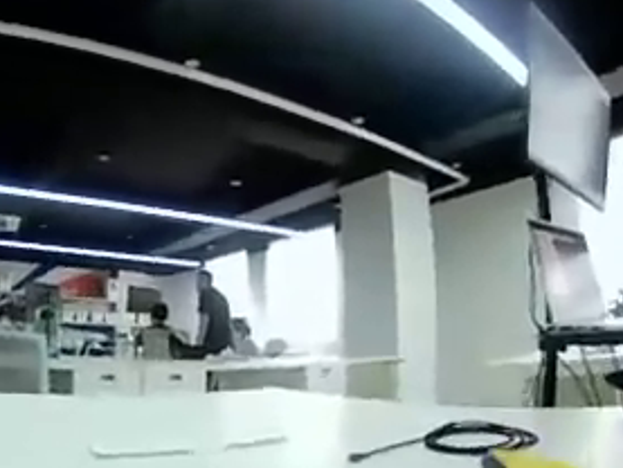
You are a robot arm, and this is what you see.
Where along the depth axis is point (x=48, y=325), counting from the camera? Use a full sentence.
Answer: Measured from the camera, point (x=48, y=325) is 5.21 metres away.
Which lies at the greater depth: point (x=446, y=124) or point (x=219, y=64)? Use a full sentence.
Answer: Comparing point (x=446, y=124) with point (x=219, y=64), the object at greater depth is point (x=446, y=124).
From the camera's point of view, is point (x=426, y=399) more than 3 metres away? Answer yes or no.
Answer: yes
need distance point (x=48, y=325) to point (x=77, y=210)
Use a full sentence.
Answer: The distance of point (x=48, y=325) from point (x=77, y=210) is about 1.53 metres.
